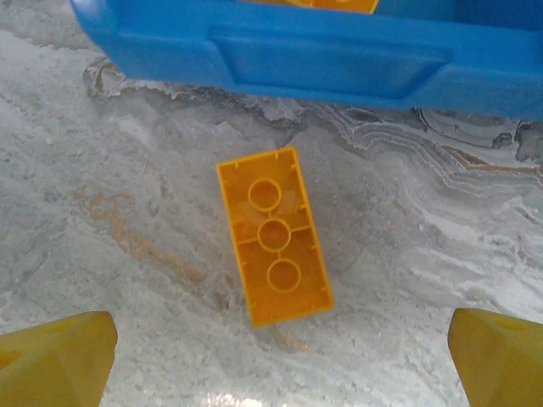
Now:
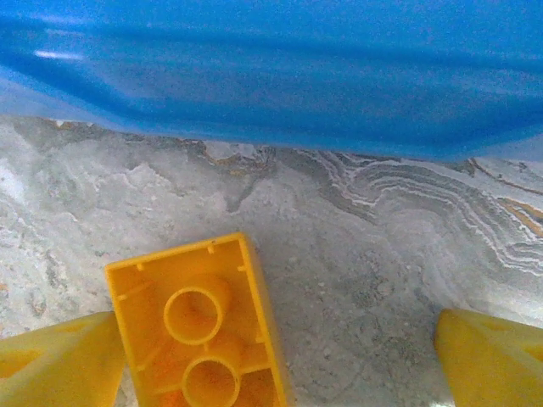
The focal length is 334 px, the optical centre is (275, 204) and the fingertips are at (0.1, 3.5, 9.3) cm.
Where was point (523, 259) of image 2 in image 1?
[459, 183]
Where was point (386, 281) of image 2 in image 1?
[375, 195]
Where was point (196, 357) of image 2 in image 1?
[264, 221]
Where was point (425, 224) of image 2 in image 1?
[398, 160]
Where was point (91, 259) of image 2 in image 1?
[189, 179]
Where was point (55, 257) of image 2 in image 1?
[166, 178]
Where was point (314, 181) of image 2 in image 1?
[330, 134]
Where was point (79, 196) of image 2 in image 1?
[183, 141]
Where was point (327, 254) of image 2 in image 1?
[338, 178]
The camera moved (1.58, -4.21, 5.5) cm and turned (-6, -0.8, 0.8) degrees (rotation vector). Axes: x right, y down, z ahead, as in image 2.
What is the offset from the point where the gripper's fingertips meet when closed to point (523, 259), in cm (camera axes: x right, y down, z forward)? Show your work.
Match in image 1: (459, 183)
Lens distortion: small
Corrected for the turn = (459, 183) rotated by (6, 0.8, -0.8) degrees = (467, 145)
Disparity in y = 145 - 259 = -114 px
Pixels from centre = 145 - 204 = -59 px
Depth = (focal length × move down - pixels from centre × move ahead) / disparity = (334 × (-4.21) - (-59) × 5.5) / (-114) = (-1406.14 - (-324.5)) / (-114) = -1081.64 / (-114) = 9.5 cm
Right of the camera = (x - centre x) × depth / focal length = (523 - 275) × 9.5 / 334 = 7.1 cm
Down from the camera = (y - centre y) × depth / focal length = (259 - 204) × 9.5 / 334 = 1.6 cm
Offset = (right, down, depth) - fingertips = (7.1, 1.6, 9.5) - (0.1, 3.5, 9.3) = (7.0, -1.9, 0.2) cm
Between the fingers? no
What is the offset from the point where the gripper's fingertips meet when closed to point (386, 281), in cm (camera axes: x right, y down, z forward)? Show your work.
Match in image 1: (375, 195)
Lens distortion: small
Corrected for the turn = (375, 195) rotated by (6, 0.8, -0.8) degrees = (381, 158)
Disparity in y = 158 - 281 = -123 px
Pixels from centre = 158 - 204 = -46 px
Depth = (focal length × move down - pixels from centre × move ahead) / disparity = (334 × (-4.21) - (-46) × 5.5) / (-123) = (-1406.14 - (-253)) / (-123) = -1153.14 / (-123) = 9.4 cm
Right of the camera = (x - centre x) × depth / focal length = (386 - 275) × 9.4 / 334 = 3.1 cm
Down from the camera = (y - centre y) × depth / focal length = (281 - 204) × 9.4 / 334 = 2.2 cm
Offset = (right, down, depth) - fingertips = (3.1, 2.2, 9.4) - (0.1, 3.5, 9.3) = (3.0, -1.3, 0.1) cm
Between the fingers? maybe
